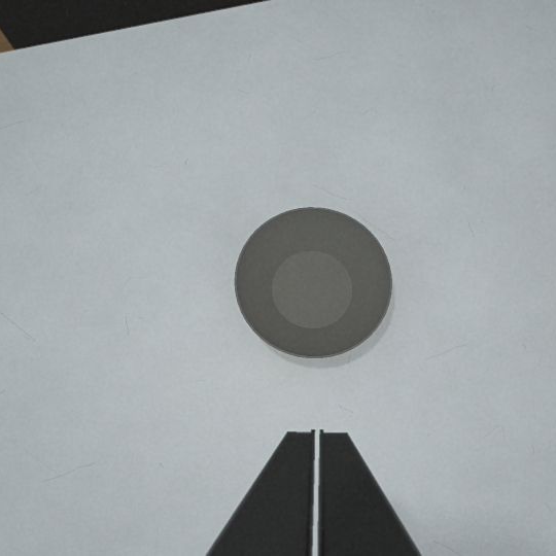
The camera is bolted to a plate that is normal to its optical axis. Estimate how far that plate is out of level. About 17°.
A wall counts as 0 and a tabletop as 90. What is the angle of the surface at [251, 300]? About 45°.
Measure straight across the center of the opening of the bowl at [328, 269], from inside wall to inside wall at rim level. About 0.079 metres.
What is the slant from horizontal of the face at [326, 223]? About 46°.
